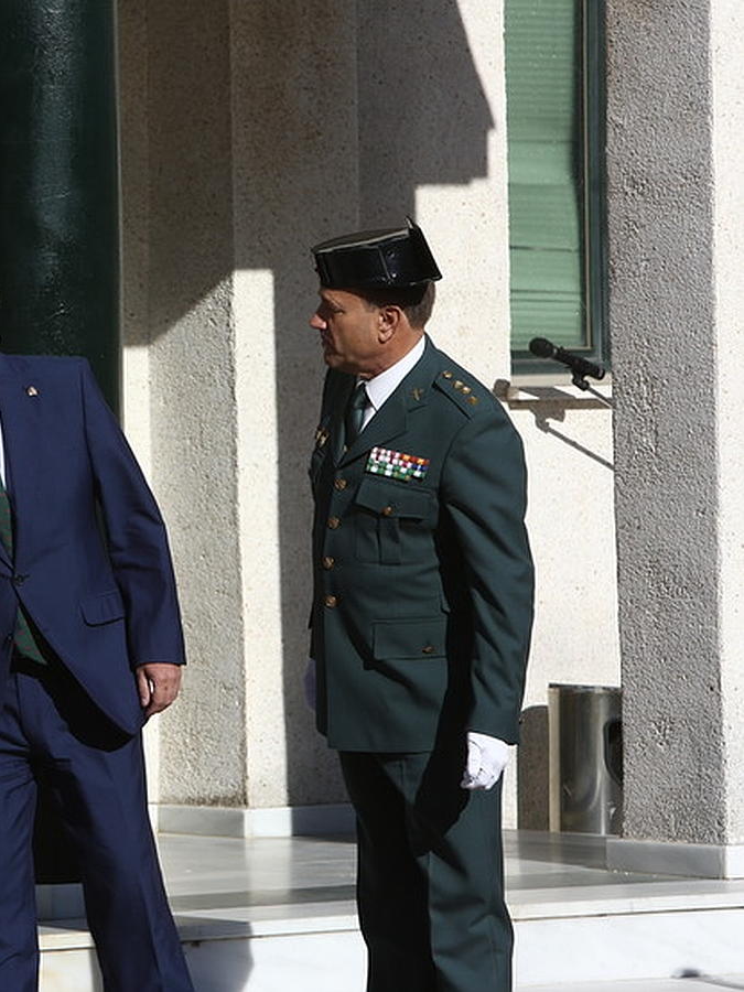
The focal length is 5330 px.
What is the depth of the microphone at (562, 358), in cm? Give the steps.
Edges: (529, 342), (605, 375)
True span across the view ~ 34.7 cm
Apparent span = sqrt((605 - 529)**2 + (375 - 342)**2) = 83 px
Distance = focal length * true span / apparent span = 5330 * 34.7 / 83 = 2228.3 cm
